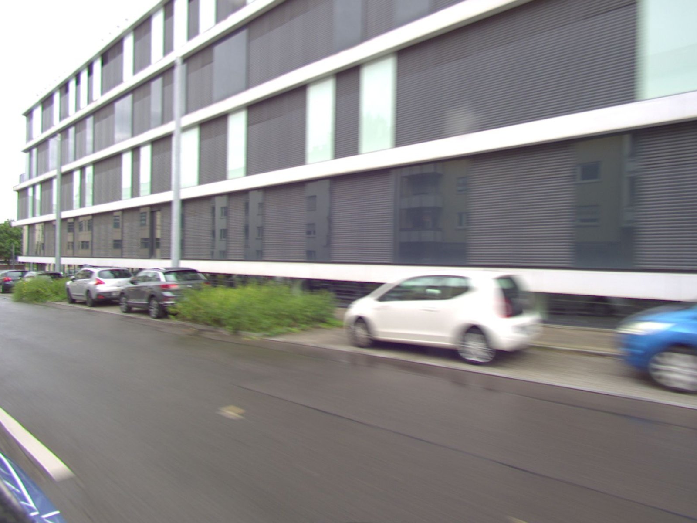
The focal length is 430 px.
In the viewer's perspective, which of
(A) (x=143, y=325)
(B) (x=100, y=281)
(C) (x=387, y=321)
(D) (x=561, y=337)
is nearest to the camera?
(C) (x=387, y=321)

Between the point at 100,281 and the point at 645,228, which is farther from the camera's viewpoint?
the point at 100,281

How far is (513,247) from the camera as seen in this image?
11.2 meters

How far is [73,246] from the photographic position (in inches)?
1364

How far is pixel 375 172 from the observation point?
46.8 feet

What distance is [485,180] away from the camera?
11.7m

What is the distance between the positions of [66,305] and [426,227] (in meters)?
16.3

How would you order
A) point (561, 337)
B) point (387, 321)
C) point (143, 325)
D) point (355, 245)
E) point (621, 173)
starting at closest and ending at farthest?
point (387, 321), point (561, 337), point (621, 173), point (143, 325), point (355, 245)

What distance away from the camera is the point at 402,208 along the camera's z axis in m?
13.6

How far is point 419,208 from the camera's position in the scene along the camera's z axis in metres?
13.1

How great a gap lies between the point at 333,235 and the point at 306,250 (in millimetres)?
1578

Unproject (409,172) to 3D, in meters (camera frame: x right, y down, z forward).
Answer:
(1.90, -2.67, 13.38)

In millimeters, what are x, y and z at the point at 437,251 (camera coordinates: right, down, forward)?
(2607, -291, 12688)

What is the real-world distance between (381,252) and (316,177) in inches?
153

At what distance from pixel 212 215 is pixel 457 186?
12.8 m

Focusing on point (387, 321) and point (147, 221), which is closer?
point (387, 321)

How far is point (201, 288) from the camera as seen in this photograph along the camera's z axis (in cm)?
1281

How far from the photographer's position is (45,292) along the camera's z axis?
69.3 ft

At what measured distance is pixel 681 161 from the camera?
882 cm

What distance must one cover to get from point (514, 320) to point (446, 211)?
250 inches

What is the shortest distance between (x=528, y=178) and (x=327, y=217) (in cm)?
722

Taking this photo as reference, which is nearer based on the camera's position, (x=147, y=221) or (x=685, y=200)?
(x=685, y=200)

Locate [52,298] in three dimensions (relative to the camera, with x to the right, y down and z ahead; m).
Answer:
(-13.96, 1.69, 20.89)
